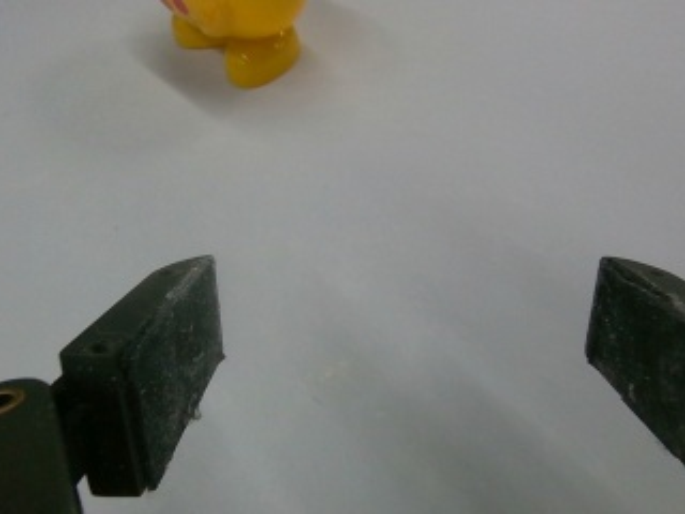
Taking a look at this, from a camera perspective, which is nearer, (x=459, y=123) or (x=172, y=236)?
(x=172, y=236)

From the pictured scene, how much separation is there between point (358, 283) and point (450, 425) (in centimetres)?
5.5

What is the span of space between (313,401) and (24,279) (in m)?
0.121

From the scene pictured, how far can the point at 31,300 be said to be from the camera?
0.557ft

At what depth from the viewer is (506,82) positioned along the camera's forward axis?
0.226 meters

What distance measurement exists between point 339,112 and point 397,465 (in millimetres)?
161

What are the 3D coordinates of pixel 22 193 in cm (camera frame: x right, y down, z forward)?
(-13.9, -2.7, 20.8)

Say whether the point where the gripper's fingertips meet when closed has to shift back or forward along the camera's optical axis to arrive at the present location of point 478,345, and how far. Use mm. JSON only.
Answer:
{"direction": "forward", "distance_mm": 28}

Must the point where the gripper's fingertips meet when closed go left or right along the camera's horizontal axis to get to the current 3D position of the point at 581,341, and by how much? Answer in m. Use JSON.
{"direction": "right", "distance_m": 0.057}

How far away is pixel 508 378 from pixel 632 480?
0.125 feet

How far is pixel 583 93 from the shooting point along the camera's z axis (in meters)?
0.213

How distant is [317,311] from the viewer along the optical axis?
0.154m

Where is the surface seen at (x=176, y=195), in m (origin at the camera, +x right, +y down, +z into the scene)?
(-0.069, -0.025, 0.197)

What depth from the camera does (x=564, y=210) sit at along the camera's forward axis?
169 mm

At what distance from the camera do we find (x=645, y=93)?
8.23 inches

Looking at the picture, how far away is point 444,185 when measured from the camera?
184 mm

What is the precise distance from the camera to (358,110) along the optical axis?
8.75 inches

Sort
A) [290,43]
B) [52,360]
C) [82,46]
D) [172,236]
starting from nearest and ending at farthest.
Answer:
[52,360] → [172,236] → [290,43] → [82,46]

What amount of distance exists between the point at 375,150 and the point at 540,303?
0.096 meters

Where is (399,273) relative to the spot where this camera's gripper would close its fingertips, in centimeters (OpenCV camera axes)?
(0.5, -0.1, 4.8)

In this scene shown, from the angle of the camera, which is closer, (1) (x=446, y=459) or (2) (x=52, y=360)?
(1) (x=446, y=459)

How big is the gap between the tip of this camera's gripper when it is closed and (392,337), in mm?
38

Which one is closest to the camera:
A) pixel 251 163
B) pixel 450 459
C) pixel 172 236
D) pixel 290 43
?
pixel 450 459

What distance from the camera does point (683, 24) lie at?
0.244 meters

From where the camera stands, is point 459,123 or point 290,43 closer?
point 459,123

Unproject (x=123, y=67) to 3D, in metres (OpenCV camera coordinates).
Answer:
(-0.125, -0.109, 0.272)
